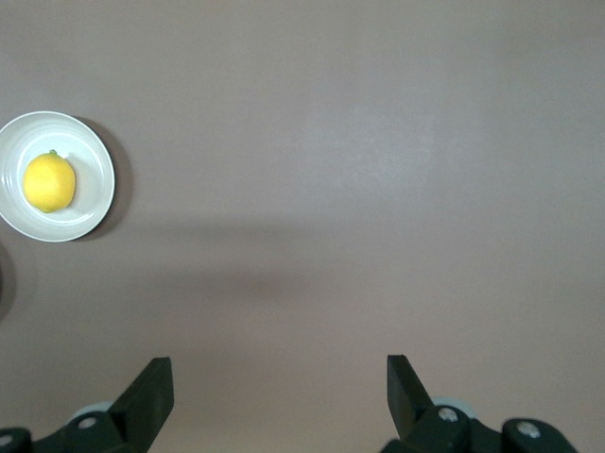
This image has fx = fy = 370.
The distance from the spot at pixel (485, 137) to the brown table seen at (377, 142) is 165 millimeters.
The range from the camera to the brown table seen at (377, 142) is 562 millimeters.
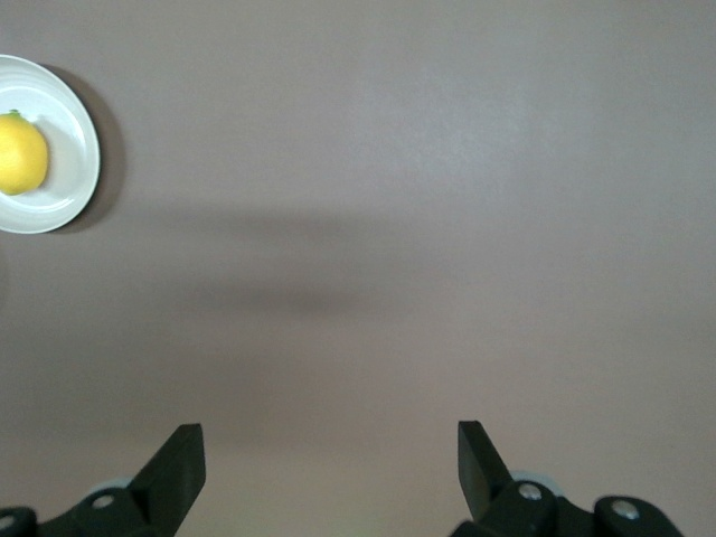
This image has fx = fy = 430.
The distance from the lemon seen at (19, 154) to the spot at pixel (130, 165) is 107 millimeters.
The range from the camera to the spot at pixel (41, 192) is 522 millimeters.
